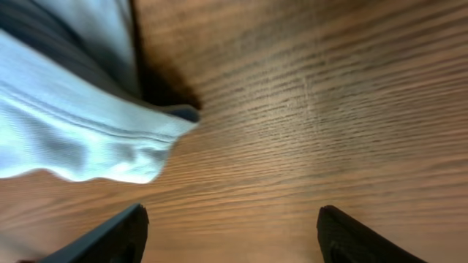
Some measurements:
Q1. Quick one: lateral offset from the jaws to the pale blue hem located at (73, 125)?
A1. 6.1 centimetres to the left

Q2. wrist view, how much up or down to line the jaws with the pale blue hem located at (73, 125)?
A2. 3.5 centimetres up

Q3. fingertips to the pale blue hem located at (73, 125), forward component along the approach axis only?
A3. around 1.2 centimetres

